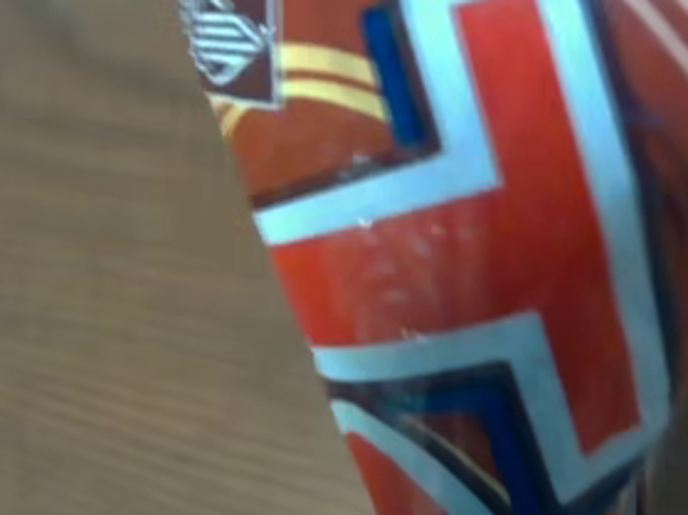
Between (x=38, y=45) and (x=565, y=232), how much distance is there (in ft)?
0.773

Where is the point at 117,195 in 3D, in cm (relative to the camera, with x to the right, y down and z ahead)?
(-6.4, -1.8, 24.3)

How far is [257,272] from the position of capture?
0.215 metres

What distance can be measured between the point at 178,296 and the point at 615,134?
0.618ft

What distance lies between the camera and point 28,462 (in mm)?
276

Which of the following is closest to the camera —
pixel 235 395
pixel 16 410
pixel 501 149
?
pixel 501 149

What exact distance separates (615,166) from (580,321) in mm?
12

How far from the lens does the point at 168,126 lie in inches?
9.02

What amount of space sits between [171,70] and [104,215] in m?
0.049

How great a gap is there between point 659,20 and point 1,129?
0.823 ft

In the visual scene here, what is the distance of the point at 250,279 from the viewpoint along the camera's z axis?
0.712 feet

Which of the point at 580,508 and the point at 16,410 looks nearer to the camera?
the point at 580,508

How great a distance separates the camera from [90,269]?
25.2 centimetres

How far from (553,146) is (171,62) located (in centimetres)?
18.7

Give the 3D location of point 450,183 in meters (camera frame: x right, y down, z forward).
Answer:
(0.008, -0.005, 0.057)

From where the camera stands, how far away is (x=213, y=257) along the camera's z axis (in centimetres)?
22.4

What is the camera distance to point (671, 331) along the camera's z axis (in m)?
0.059

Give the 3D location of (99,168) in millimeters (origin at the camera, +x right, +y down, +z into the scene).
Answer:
(-70, -26, 246)

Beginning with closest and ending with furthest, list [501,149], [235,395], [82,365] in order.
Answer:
[501,149] → [235,395] → [82,365]

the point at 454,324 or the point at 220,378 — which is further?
the point at 220,378

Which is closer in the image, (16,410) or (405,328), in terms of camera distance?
(405,328)

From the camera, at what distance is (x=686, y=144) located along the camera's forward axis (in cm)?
5.7

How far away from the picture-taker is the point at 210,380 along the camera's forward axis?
22.8 centimetres
